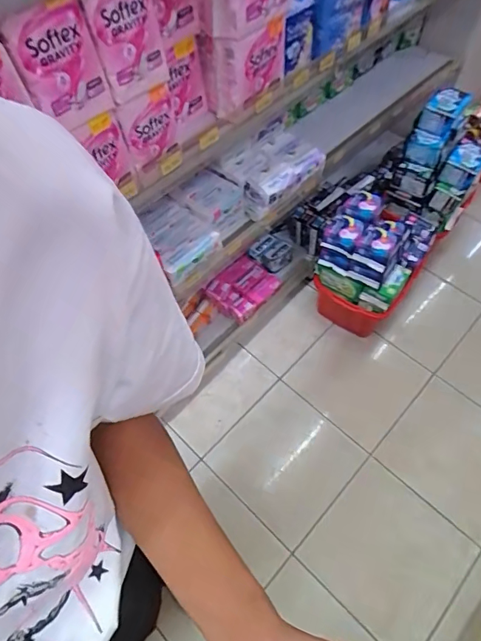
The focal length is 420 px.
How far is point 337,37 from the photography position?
1083mm

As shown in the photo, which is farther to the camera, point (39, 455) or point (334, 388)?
point (334, 388)

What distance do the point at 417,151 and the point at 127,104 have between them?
1271mm

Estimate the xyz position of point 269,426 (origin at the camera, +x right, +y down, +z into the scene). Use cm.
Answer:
(10.6, 39.1, 154.4)

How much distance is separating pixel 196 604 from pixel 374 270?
118.9cm

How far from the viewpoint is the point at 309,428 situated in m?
1.537

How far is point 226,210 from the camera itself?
3.971 ft

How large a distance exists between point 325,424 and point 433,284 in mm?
1018

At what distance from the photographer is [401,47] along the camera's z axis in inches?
74.34

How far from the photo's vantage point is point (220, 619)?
12.74 inches

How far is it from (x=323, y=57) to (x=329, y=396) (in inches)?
43.83

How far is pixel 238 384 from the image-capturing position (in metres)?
1.636

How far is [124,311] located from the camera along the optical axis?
0.226 m

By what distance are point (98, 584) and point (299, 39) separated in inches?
43.29

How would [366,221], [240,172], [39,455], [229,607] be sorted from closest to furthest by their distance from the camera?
[39,455], [229,607], [240,172], [366,221]

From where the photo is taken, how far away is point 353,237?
1.399 meters

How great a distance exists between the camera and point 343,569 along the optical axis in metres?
1.246

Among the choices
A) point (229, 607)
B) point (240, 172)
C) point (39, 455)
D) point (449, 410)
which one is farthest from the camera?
point (449, 410)

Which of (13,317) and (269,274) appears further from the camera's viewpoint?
(269,274)

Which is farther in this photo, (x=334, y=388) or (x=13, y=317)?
(x=334, y=388)

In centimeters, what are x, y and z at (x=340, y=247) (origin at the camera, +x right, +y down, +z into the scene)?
(33.0, -24.0, 138.2)

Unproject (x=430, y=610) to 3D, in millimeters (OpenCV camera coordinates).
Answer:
(512, 780, 1124)

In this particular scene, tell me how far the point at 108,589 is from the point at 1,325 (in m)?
0.295
